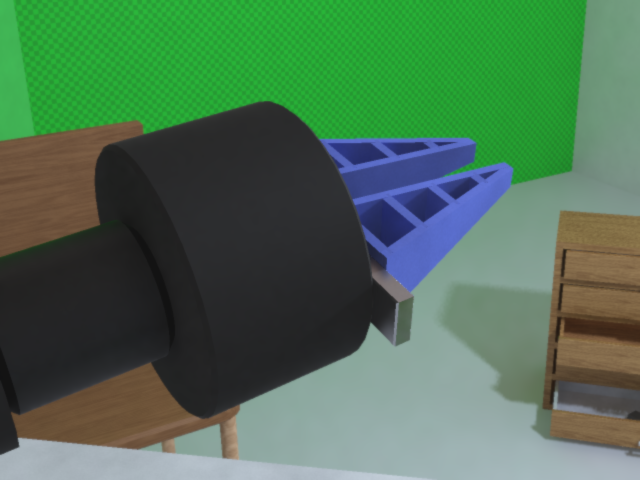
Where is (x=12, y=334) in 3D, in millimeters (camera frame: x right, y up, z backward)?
(-76, -23, -217)

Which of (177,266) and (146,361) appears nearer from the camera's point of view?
(177,266)

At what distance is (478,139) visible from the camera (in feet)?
11.860

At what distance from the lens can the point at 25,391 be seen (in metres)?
0.222

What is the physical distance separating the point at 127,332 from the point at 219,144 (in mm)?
56

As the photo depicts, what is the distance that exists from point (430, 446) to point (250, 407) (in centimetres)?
47.9

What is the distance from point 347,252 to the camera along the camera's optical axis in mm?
235

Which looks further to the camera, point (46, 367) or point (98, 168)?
point (98, 168)

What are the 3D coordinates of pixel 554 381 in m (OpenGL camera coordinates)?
(0.616, -0.372, -2.309)

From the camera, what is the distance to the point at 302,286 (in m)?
0.230

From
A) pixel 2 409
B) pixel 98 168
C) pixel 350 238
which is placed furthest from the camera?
pixel 98 168

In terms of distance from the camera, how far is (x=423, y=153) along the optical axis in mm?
300

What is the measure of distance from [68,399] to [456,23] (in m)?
2.384

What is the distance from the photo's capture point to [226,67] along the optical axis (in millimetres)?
2981

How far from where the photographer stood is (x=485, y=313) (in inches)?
106.52

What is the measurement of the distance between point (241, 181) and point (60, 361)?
65 millimetres

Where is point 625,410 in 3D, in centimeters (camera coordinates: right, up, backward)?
(75.6, -42.2, -217.3)

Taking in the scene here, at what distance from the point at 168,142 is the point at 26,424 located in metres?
1.298

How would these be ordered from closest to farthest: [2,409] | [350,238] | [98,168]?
[2,409], [350,238], [98,168]

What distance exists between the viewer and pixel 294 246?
0.749 feet

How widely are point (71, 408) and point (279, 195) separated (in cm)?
132.3

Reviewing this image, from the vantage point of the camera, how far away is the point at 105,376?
0.237 m
